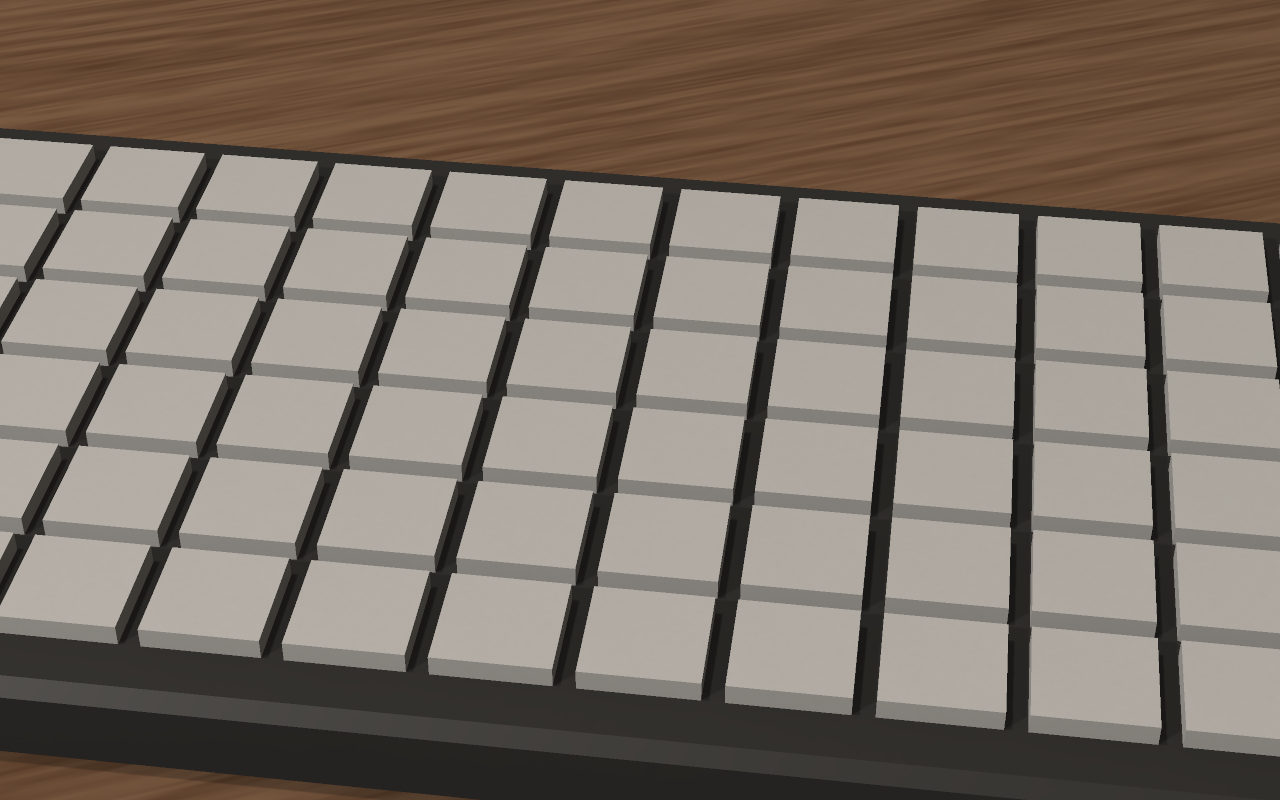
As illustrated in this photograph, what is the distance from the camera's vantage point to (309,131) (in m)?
0.443

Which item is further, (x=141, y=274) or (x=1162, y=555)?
(x=141, y=274)

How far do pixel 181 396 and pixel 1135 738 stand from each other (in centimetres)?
14.3

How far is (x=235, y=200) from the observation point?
39.5 centimetres

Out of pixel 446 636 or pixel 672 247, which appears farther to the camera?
pixel 672 247

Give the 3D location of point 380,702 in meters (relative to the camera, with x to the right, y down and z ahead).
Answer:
(-0.033, 0.038, 0.311)

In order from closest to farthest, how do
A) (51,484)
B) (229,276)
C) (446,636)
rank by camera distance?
(446,636) → (51,484) → (229,276)

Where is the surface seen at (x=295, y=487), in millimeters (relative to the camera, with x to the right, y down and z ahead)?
(-47, 12, 339)

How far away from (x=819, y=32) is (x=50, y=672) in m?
0.217

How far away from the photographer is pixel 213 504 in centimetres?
33.6

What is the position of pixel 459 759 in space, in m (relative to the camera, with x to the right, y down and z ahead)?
(-0.023, 0.045, 0.310)

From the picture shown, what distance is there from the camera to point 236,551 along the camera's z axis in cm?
33.3

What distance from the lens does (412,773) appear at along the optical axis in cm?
31.3

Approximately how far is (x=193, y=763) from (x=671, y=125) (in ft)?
0.562

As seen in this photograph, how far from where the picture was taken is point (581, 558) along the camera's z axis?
332 mm

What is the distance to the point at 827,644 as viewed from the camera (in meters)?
0.315

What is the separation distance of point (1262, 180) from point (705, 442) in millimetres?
137

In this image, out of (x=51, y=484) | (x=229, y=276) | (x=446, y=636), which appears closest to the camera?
(x=446, y=636)

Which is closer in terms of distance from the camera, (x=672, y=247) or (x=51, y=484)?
(x=51, y=484)

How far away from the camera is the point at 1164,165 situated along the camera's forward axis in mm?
434

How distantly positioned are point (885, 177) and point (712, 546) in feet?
0.399

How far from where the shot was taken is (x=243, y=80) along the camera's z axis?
0.457m
